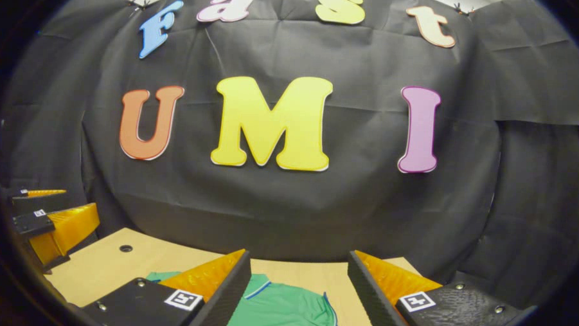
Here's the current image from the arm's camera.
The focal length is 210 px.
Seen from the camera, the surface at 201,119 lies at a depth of 23.5 in.
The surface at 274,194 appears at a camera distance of 23.1 in.
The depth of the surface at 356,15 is 22.2 in.
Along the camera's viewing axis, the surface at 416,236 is 22.8 in out.
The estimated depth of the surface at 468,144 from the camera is 20.7 in.
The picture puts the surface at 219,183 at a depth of 23.5 in.
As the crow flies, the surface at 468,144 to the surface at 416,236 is 16.6 in.
